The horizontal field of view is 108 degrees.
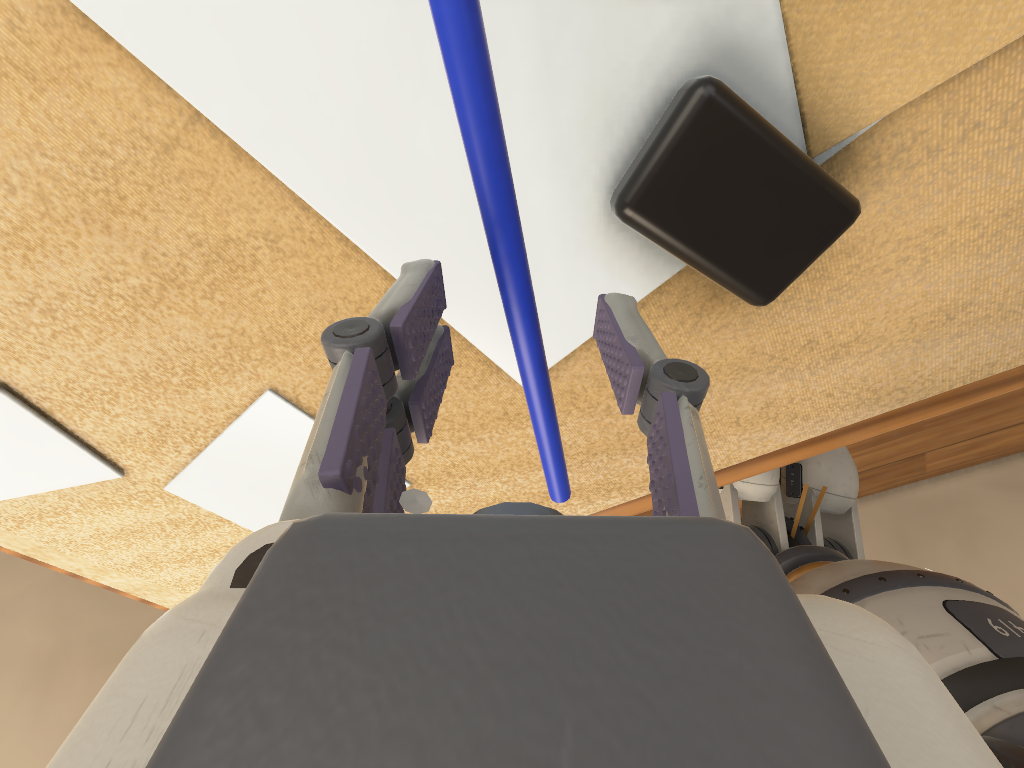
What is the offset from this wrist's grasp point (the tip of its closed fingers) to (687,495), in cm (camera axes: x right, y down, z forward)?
(2.9, 3.7, -6.3)

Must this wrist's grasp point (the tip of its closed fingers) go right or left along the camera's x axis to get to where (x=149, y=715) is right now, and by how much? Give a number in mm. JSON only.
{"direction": "left", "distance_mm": 34}

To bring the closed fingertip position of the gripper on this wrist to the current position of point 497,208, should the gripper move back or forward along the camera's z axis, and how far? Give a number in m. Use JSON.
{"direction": "back", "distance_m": 0.020}

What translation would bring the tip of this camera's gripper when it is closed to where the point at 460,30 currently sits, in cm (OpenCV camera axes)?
(-1.5, -6.7, -4.4)

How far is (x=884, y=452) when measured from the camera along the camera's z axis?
140.5 centimetres

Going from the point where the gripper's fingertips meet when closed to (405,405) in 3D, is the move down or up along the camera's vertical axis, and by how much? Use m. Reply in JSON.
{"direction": "down", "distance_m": 0.023}

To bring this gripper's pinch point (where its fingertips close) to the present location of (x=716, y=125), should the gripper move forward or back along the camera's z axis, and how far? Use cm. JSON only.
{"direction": "forward", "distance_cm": 4.0}

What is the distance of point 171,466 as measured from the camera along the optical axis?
1.255 feet

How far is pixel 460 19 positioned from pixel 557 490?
180mm

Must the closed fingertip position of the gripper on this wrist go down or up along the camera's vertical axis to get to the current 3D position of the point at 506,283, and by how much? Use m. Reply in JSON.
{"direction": "up", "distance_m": 0.018}

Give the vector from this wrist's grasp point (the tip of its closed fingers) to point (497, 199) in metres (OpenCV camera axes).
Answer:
(-0.008, -0.038, -0.022)

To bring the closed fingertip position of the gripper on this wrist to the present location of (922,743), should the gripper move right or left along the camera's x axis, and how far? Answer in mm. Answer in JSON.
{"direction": "right", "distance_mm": 30}

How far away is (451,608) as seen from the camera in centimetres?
1.9

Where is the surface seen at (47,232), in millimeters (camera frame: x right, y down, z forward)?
(-302, -98, 242)

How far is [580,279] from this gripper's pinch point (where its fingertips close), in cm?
13.2

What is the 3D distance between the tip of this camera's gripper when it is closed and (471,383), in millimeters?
181

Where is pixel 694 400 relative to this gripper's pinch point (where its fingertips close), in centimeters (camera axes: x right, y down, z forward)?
(4.3, 2.0, -3.8)

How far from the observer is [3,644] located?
1.278 meters
